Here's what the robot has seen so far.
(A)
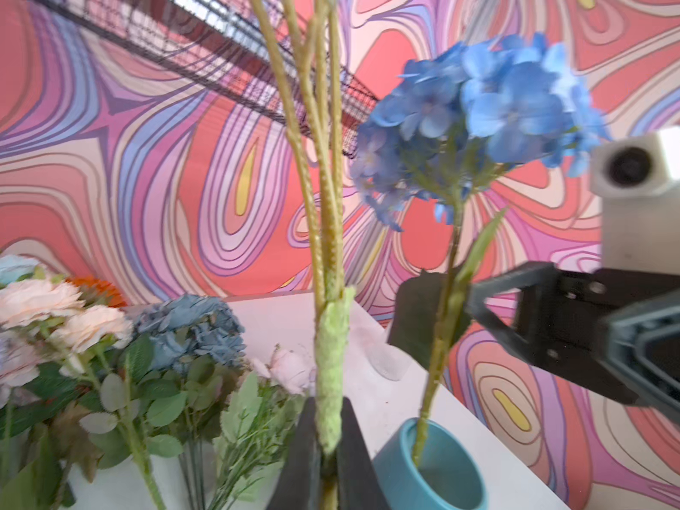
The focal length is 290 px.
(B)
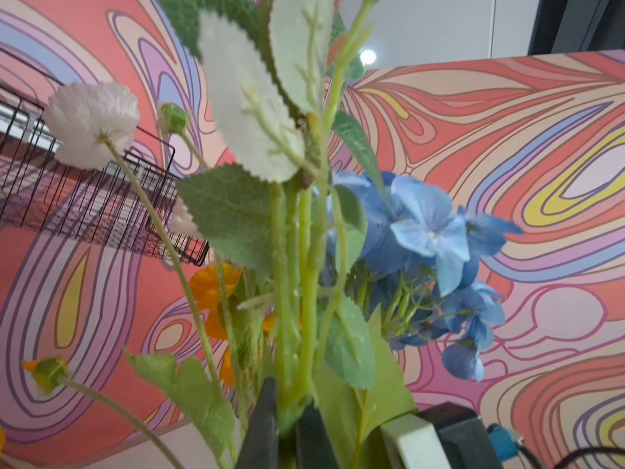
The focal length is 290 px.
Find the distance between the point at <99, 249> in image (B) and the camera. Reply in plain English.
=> 42.4 cm or so.
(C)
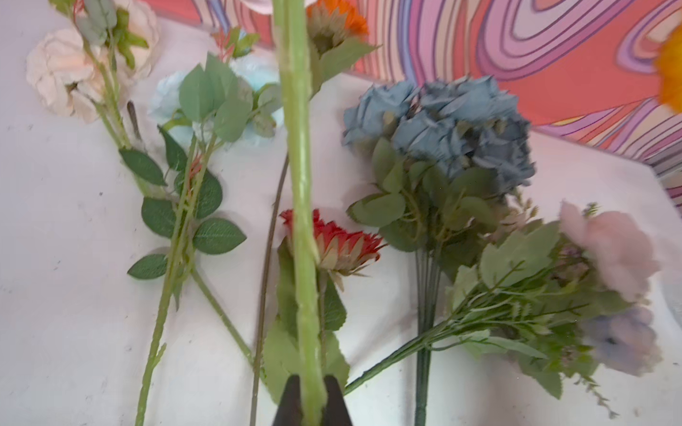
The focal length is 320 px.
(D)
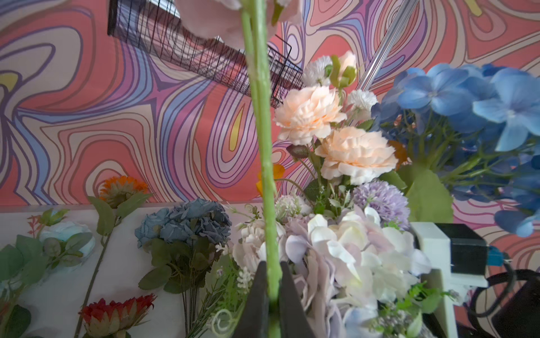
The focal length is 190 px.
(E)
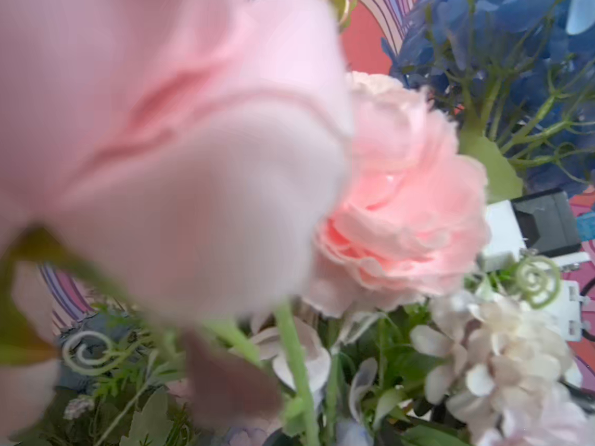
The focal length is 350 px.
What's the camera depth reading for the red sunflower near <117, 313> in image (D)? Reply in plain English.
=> 26.4 cm or so.
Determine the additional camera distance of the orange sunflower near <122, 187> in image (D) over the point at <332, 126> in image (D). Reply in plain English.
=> My estimate is 27.3 cm.
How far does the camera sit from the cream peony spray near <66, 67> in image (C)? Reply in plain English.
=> Approximately 24.2 cm.
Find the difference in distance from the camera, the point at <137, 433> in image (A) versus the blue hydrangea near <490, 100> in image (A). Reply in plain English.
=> The gap is 8.6 cm.
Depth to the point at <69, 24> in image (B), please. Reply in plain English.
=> It's about 33.7 cm away.
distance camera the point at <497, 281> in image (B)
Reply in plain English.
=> Approximately 58.7 cm.
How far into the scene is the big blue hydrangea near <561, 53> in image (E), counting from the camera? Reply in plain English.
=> The big blue hydrangea near <561, 53> in image (E) sits about 19.2 cm away.
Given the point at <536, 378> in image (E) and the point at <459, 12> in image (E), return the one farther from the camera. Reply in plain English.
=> The point at <459, 12> in image (E) sits farther back.
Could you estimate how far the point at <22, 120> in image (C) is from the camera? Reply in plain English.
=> Depth: 25.0 cm.
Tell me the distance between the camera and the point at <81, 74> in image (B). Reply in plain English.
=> I'd say 35.7 cm.
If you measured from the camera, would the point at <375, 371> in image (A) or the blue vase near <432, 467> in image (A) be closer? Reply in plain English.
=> It's the blue vase near <432, 467> in image (A).
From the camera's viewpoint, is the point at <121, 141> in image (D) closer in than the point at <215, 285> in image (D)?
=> No
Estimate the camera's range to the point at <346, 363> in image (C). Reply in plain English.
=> Around 26.2 cm.
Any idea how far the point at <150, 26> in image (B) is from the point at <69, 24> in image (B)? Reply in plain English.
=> I'd say 11.4 cm.
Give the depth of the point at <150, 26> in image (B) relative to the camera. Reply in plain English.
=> I'd estimate 42.1 cm.
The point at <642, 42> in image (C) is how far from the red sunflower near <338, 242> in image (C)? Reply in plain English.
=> approx 55.2 cm
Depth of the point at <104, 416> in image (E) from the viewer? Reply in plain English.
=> 33.1 cm, roughly.
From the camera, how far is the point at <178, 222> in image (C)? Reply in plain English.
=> 23.8 cm, roughly.
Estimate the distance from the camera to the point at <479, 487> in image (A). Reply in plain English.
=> 22.1 cm or so.
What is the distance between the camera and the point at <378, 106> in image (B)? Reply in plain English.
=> Its depth is about 77.4 cm.
